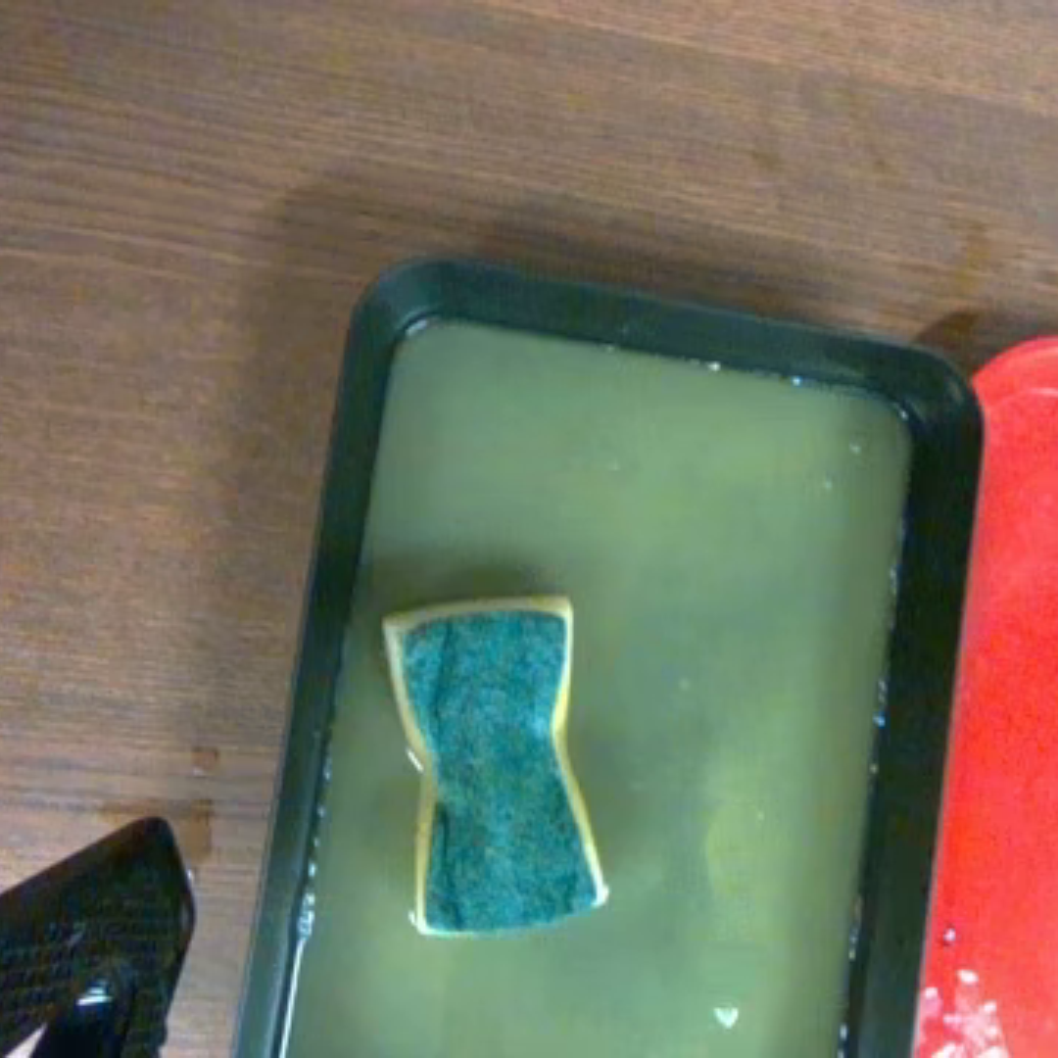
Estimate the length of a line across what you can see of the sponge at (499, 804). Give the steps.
Real span: about 9.2 cm
Opposite edges: (478, 604), (513, 929)
Span in pixels = sqrt((513 - 478)^2 + (929 - 604)^2) = 327 px
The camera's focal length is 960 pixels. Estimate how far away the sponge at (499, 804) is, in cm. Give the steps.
Distance from the camera = focal length * real span / span in pixels = 960 * 9.2 / 327 = 27.0 cm
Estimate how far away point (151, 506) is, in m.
0.289
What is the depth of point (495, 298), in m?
0.286
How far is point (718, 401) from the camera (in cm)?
31.4
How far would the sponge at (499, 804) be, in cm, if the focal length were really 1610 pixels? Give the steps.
Distance from the camera = focal length * real span / span in pixels = 1610 * 9.2 / 327 = 45.3 cm
